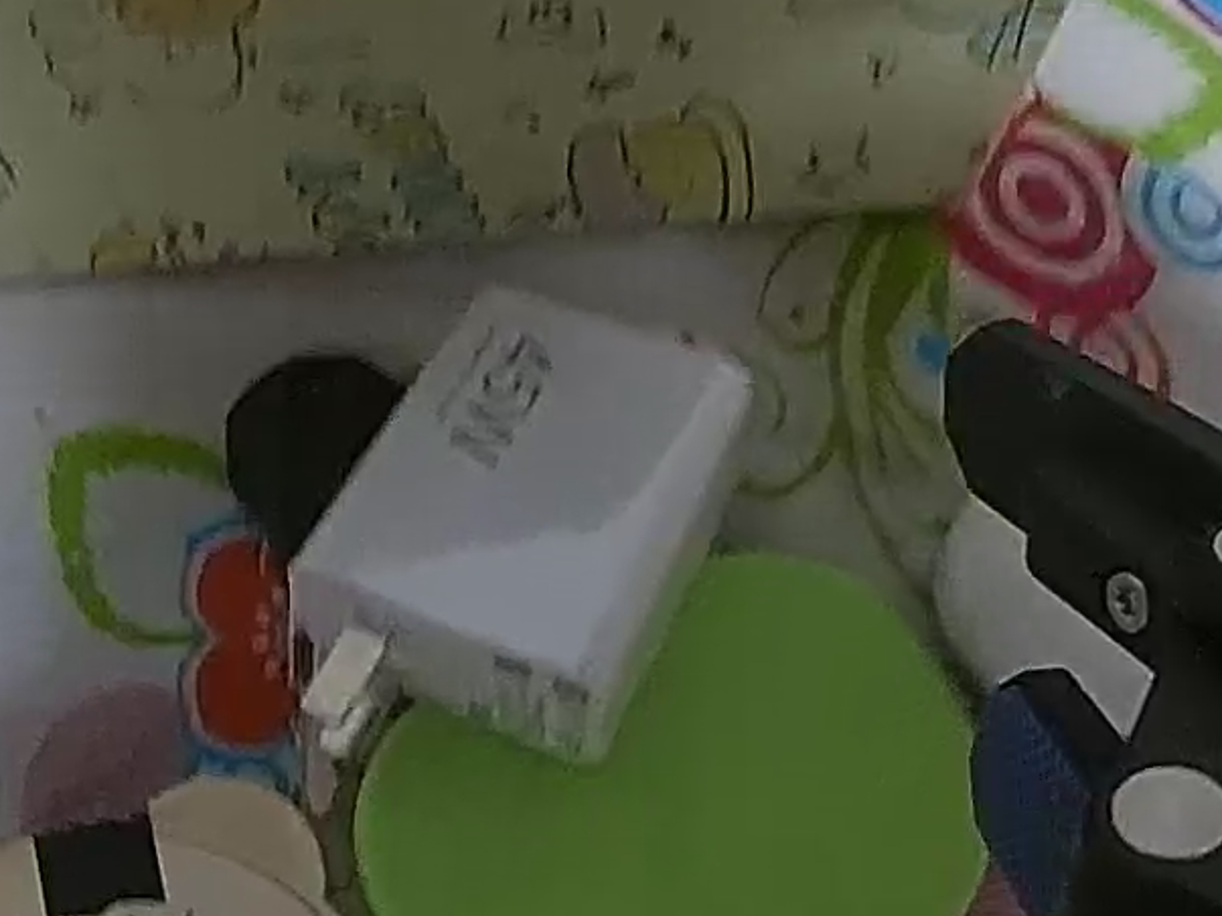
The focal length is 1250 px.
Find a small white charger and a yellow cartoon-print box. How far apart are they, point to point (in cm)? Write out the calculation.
Small white charger: pixel (509, 542), depth: about 15.9 cm
Yellow cartoon-print box: pixel (104, 3), depth: about 15.3 cm
Difference in the image plane: about 8.7 cm
Depth difference = 15.9 - 15.3 = 0.6 cm
Distance = sqrt(difference in the image plane^2 + depth difference^2) = sqrt(8.7^2 + 0.6^2) = 8.7 cm
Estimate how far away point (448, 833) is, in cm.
16.3
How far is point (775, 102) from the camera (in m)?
0.187
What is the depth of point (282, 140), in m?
0.184
